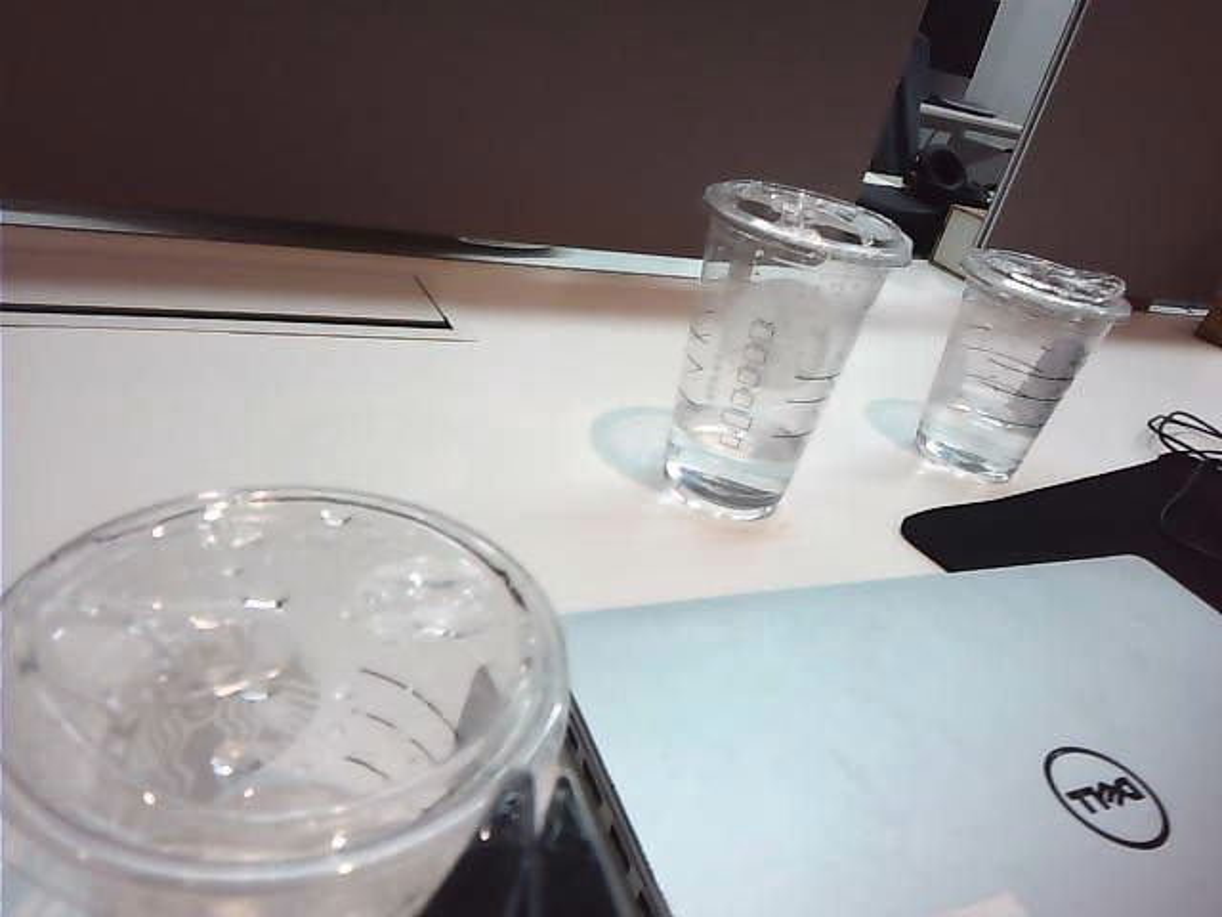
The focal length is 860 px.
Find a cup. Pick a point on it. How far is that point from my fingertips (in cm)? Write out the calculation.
Where the fingertips would meet: at (542, 808), depth ≈ 9.5 cm
Cup: at (799, 258), depth ≈ 36.2 cm
Ahead = object depth − fingertip depth = 36.2 − 9.5 = 26.7 cm
Right of the fingertips ≈ 8.1 cm
Down from the fingertips ≈ -12.2 cm
Distance = √(ahead² + right² + down²) = √(26.7² + 8.1² + (-12.2)²) = 30.5 cm
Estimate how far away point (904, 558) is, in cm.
44.0
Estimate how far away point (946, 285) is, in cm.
103.2
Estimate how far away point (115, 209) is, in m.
0.574
